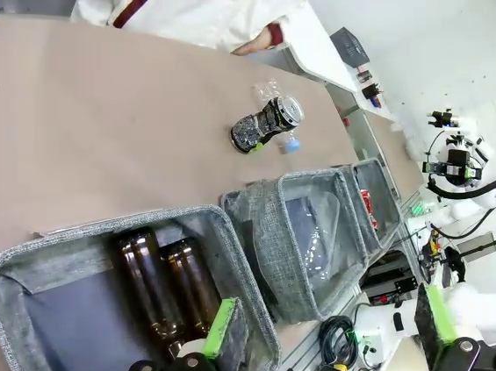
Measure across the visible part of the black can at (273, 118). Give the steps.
True size: about 13.2 cm
Endpoints: (232, 140), (299, 105)
Size in pixels = sqrt((299 - 232)^2 + (140 - 105)^2) = 76 px
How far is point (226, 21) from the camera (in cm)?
59.1
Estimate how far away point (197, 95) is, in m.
0.529
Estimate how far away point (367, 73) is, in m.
1.975
